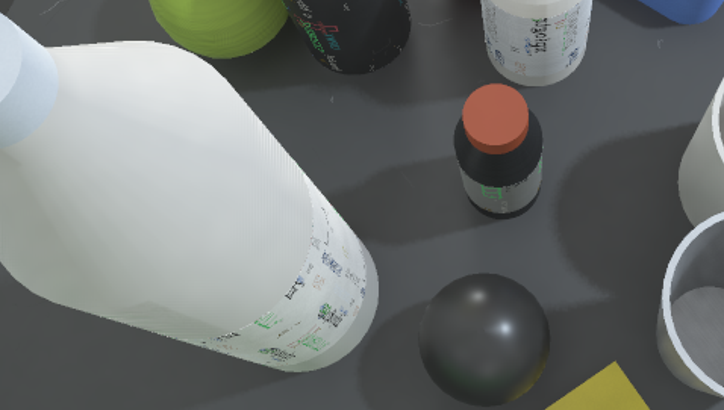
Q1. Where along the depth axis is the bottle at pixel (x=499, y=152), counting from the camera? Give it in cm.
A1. 39.8

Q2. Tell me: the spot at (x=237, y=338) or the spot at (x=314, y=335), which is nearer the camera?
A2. spot at (x=237, y=338)

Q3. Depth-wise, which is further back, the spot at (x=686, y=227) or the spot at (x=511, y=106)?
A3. spot at (x=686, y=227)

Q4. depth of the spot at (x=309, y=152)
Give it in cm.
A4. 52.3

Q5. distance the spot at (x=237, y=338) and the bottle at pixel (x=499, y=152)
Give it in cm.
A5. 14.3

